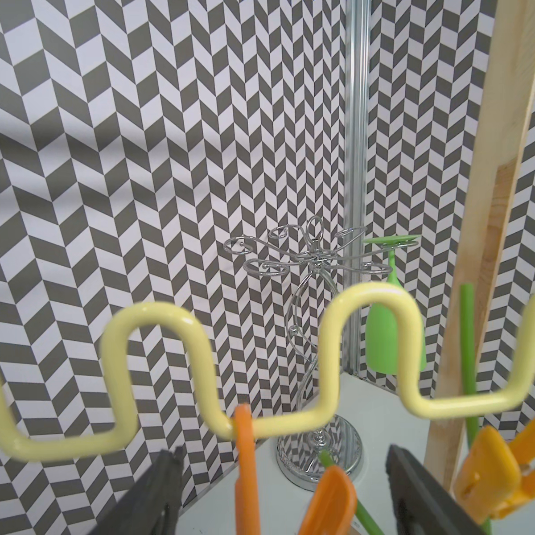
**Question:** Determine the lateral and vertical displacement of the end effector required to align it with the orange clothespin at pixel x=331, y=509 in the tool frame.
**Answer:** right by 1.7 centimeters and down by 0.2 centimeters

